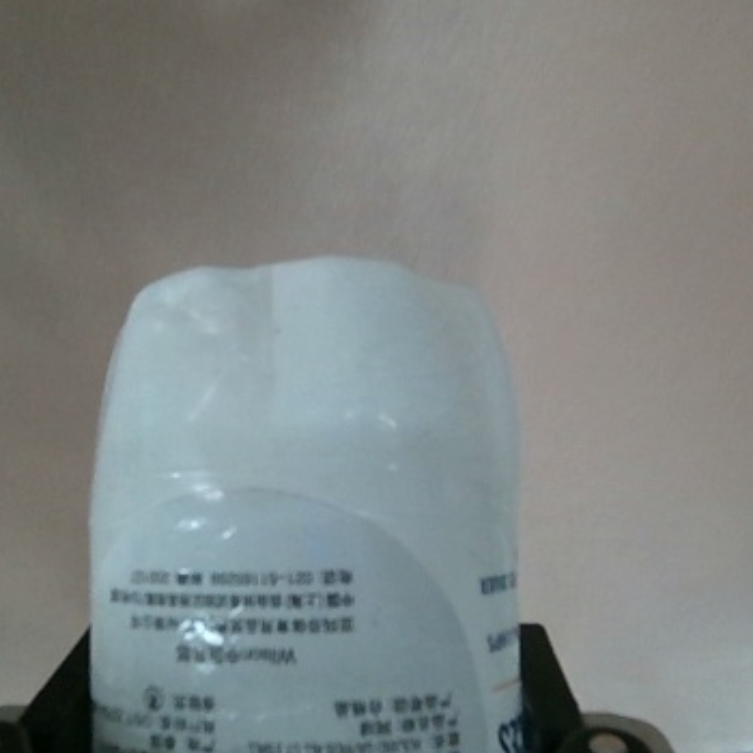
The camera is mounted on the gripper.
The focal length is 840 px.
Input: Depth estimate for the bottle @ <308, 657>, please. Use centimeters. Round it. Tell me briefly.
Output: The bottle appears at a camera distance of 11 cm.
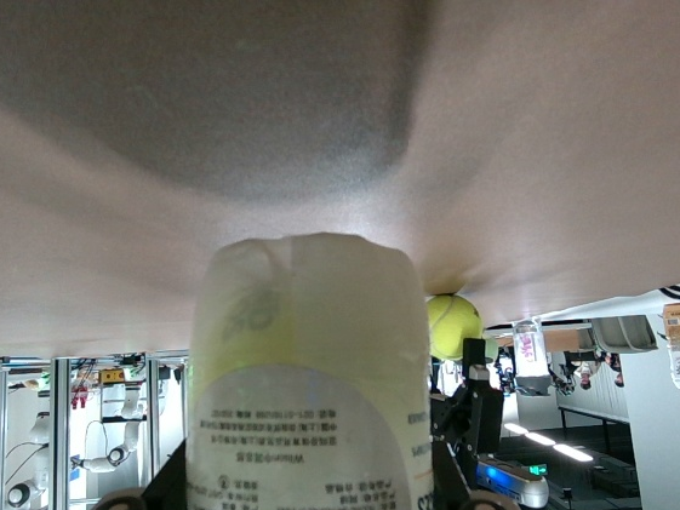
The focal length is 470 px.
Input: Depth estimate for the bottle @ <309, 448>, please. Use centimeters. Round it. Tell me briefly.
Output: The bottle @ <309, 448> appears at a camera distance of 11 cm.
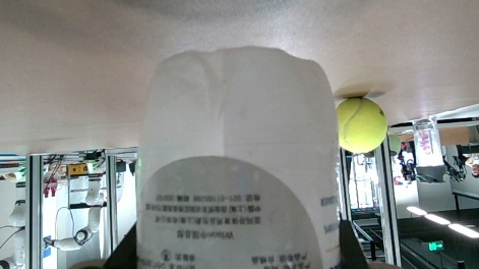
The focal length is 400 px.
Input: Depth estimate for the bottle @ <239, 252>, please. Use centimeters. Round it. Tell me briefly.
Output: The bottle @ <239, 252> appears at a camera distance of 11 cm.
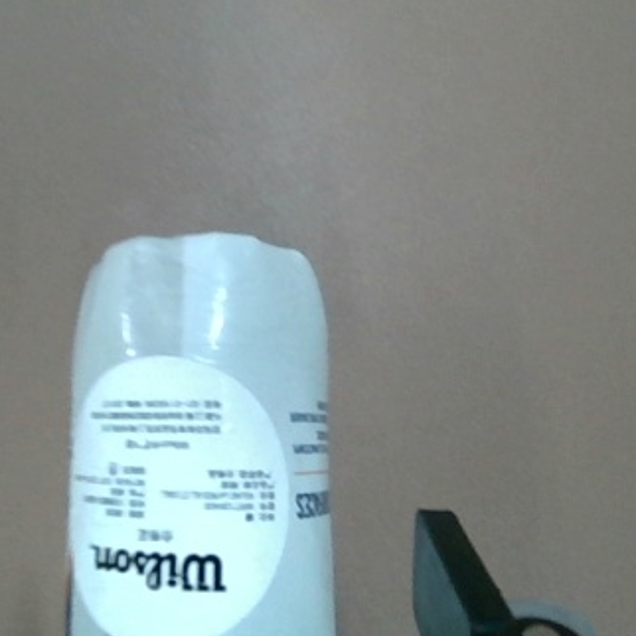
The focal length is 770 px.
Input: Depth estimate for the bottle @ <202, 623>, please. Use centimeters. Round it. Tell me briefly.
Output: The bottle appears at a camera distance of 18 cm.
